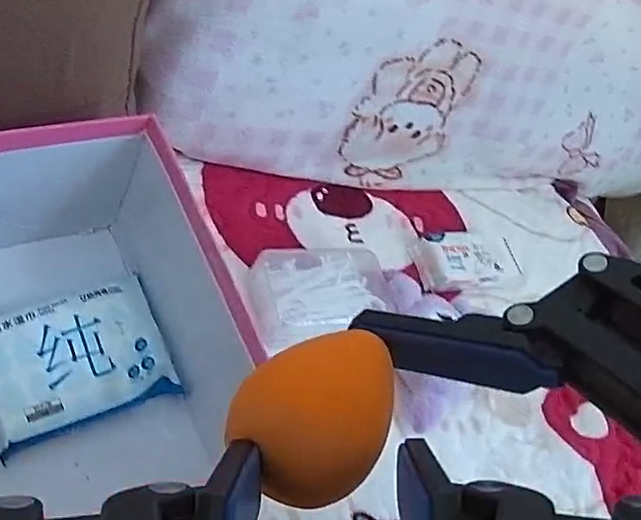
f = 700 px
the small white packet at (x=470, y=262) distance from the orange egg-shaped sponge at (x=312, y=419) - 41.7 centimeters
pixel (x=388, y=477) to the blue wipes pack at (x=70, y=361) straight line - 21.0 centimeters
distance to pixel (x=46, y=81) minus distance to the orange egg-shaped sponge at (x=312, y=419) - 20.1 centimeters
the blue wipes pack at (x=70, y=361) observed depth - 36.9 centimeters
farthest of pixel (x=477, y=91) and the pink box at (x=208, y=260) - Pixel (x=477, y=91)
larger camera distance pixel (x=170, y=51) or pixel (x=488, y=396) - Pixel (x=488, y=396)
